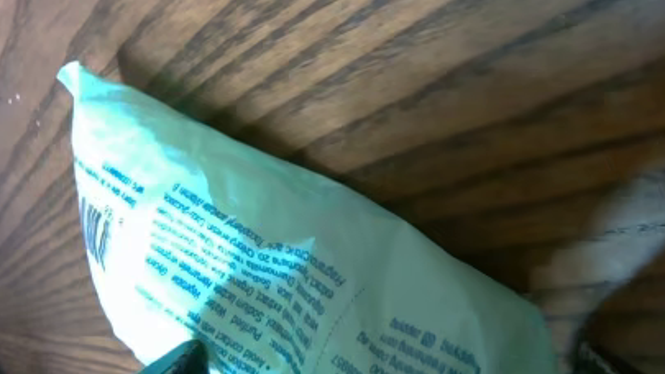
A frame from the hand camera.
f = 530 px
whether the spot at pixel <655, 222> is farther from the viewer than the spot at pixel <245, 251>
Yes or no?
no
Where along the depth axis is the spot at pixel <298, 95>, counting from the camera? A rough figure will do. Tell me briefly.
About 10cm.
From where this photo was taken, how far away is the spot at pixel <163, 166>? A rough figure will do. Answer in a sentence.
The camera is 11cm from the spot at pixel <163, 166>.
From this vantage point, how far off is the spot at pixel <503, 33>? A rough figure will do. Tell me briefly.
Roughly 7cm from the viewpoint.
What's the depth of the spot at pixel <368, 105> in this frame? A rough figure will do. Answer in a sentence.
The depth is 10cm.
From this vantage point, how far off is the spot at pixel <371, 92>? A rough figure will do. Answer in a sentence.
That's 9cm.
